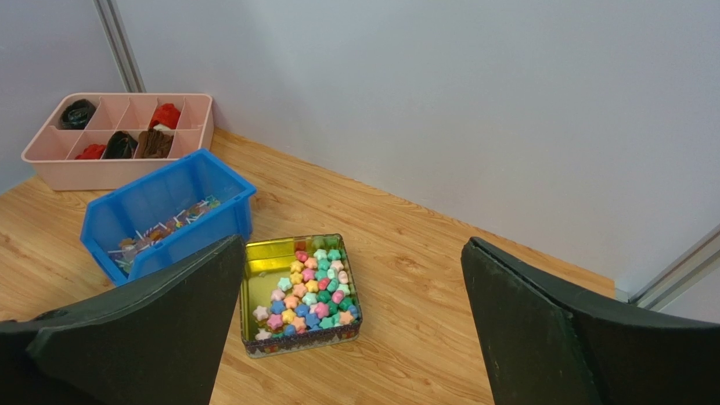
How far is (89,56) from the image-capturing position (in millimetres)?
811

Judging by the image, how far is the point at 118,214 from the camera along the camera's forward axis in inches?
23.42

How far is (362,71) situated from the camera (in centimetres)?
64.5

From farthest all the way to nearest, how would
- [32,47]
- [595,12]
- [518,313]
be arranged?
[32,47] → [595,12] → [518,313]

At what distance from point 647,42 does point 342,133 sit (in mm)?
487

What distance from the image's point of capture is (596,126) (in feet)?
1.773

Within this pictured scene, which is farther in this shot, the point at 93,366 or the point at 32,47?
the point at 32,47

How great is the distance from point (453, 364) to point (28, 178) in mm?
922

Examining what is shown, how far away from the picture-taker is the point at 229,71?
0.774 metres

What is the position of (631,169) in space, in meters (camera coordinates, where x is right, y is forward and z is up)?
(0.404, 0.560, 0.049)

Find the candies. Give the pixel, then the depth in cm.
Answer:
[310, 286], 60.6 cm

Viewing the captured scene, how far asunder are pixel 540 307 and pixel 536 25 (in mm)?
517

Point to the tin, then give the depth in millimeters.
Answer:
(270, 260), 641 millimeters

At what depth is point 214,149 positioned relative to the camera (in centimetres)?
84.6

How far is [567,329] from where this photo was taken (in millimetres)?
76

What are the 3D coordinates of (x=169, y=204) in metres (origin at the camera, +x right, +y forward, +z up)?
(-0.343, 0.664, -0.003)

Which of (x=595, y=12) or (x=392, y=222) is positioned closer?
(x=595, y=12)

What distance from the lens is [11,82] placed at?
2.289 feet

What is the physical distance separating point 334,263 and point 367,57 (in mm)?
351
